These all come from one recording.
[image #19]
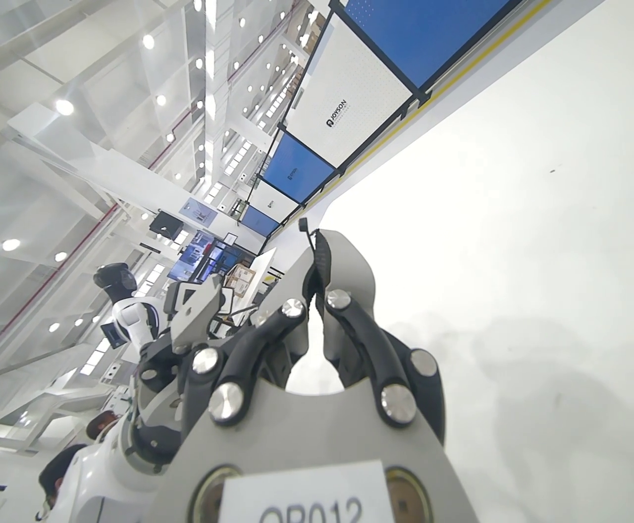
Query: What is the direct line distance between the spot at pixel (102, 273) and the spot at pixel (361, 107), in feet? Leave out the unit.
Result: 7.6
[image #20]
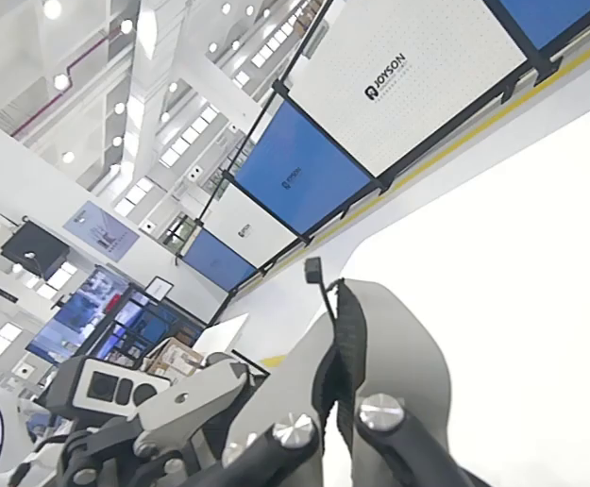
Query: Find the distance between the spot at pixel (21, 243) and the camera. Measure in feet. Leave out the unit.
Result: 14.3
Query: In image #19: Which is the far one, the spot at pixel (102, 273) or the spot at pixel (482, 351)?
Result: spot at pixel (102, 273)
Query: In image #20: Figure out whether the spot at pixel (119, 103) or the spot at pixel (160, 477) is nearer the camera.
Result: spot at pixel (160, 477)
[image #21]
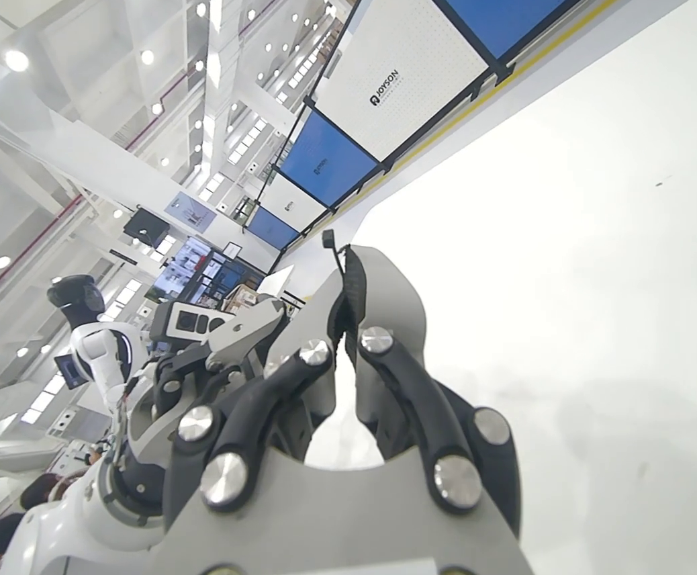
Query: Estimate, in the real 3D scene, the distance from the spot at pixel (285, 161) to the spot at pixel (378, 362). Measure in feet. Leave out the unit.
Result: 12.4
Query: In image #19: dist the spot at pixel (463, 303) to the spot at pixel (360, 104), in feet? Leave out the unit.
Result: 7.7
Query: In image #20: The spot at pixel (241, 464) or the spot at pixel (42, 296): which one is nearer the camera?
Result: spot at pixel (241, 464)
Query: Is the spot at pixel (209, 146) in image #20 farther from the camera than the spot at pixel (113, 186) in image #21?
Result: yes
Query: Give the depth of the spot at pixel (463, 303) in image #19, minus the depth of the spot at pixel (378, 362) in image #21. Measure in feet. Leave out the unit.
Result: 0.4
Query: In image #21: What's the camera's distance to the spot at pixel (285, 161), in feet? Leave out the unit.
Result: 11.4
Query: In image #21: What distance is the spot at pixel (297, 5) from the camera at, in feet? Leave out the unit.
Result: 16.3
